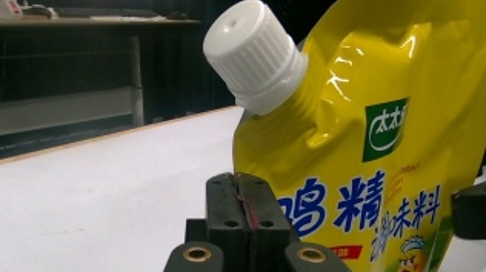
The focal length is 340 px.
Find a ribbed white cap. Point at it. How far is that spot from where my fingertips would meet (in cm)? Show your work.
Where the fingertips would meet: pixel (230, 205), depth ≈ 11.4 cm
Ribbed white cap: pixel (259, 63), depth ≈ 9.3 cm
Ahead = object depth − fingertip depth = 9.3 − 11.4 = -2.1 cm
Right of the fingertips ≈ 0.6 cm
Down from the fingertips ≈ -4.1 cm
Distance = √(ahead² + right² + down²) = √((-2.1)² + 0.6² + (-4.1)²) = 4.6 cm
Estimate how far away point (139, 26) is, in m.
1.331
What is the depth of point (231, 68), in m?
0.096
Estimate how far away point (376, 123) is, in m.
0.104
